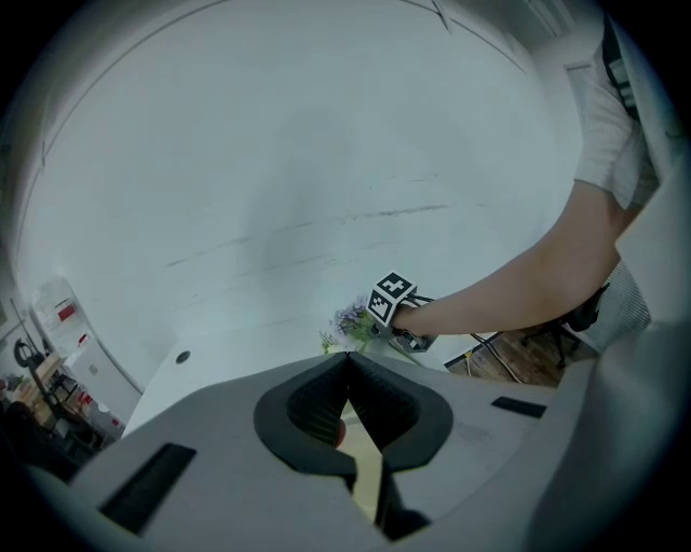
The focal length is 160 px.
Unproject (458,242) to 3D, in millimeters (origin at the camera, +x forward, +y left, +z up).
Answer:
(608, -474, 140)

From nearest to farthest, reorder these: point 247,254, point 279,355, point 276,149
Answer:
point 276,149
point 247,254
point 279,355

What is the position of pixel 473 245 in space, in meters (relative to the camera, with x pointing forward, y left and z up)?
(0.637, -0.586, 0.137)

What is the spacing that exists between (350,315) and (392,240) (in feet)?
0.933

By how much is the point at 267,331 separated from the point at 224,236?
0.362m

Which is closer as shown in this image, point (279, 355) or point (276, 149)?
point (276, 149)

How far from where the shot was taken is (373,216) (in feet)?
1.615

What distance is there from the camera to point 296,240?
470mm

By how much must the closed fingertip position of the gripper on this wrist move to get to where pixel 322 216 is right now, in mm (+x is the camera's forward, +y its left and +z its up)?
(351, 80, 227)

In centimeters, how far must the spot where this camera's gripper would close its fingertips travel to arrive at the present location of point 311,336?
51.4

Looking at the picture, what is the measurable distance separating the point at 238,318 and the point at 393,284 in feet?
1.803

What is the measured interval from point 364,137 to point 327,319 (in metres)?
0.622

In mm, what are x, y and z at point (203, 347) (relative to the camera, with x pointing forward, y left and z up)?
(471, 544, -278)

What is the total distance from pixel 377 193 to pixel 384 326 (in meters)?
0.389

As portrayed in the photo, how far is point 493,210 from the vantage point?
0.613 metres

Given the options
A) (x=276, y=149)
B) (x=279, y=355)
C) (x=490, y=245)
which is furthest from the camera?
(x=490, y=245)

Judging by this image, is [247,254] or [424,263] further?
[424,263]

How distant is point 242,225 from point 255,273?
0.151m

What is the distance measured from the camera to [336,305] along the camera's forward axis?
57.9 centimetres

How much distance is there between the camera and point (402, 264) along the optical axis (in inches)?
22.75

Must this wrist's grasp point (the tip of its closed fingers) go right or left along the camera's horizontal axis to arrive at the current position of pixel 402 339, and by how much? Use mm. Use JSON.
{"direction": "right", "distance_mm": 106}

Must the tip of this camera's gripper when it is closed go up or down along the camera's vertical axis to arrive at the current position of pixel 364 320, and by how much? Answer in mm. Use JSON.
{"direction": "down", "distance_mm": 75}

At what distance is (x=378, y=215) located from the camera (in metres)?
0.494

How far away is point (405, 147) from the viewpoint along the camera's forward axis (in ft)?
1.427

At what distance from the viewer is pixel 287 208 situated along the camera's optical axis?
432 millimetres

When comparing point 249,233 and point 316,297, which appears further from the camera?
point 316,297

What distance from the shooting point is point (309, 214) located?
17.74 inches
